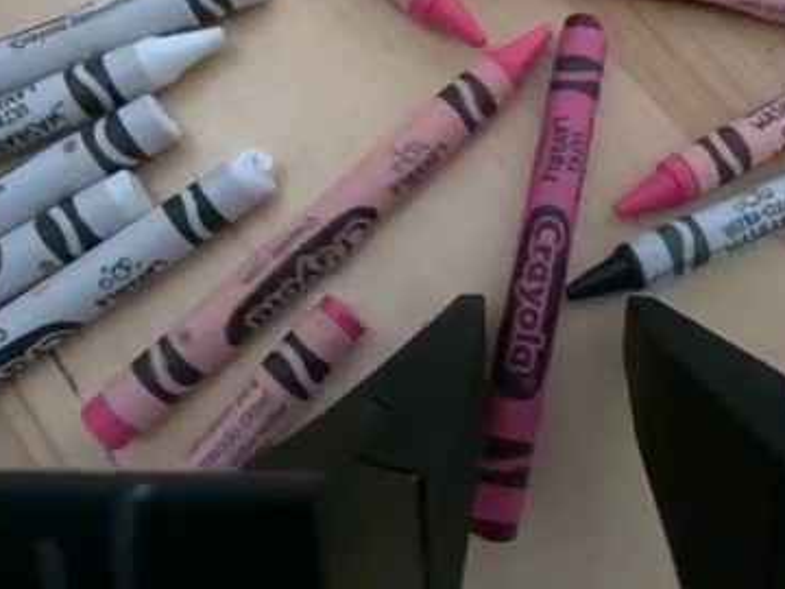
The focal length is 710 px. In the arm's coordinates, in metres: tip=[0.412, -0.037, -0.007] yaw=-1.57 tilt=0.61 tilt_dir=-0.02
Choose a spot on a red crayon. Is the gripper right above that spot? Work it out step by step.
Red crayon: pixel (574, 88)
Going straight down, the gripper lands at: (567, 320)
Offset right in the image ≈ 0.001 m
Offset up in the image ≈ 0.036 m
Image right, in the arm's axes = (cos(yaw), sin(yaw)) = (cos(-1.57), sin(-1.57)) = (0.001, -1.000)
Image up, in the arm's axes = (-sin(yaw), cos(yaw)) = (1.000, 0.001)
Move = offset right × image right + offset up × image up = 0.001 × (0.001, -1.000) + 0.036 × (1.000, 0.001) = (0.036, -0.001) m
Target = tip + move = (0.412, -0.037) + (0.036, -0.001) = (0.448, -0.038) m
Length of the move = √(0.036² + (-0.001)²) = 0.036 m
Lined up (within 0.02 m)? 0.036 ≥ 0.02, so no
